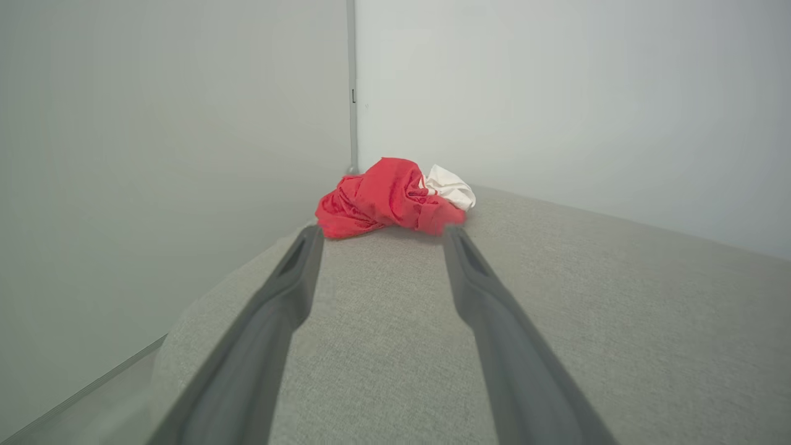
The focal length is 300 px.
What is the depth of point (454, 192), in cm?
38.1
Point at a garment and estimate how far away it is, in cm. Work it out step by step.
Location: (377, 198)
Edges: (388, 158), (390, 225)
Size in the image = √((390 - 388)² + (225 - 158)²) = 67 px
True size ≈ 8.4 cm
Depth = focal length × true size / size in the image = 300 × 8.4 / 67 = 37.6 cm
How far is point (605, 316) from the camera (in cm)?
26.1
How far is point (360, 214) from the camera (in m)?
0.384
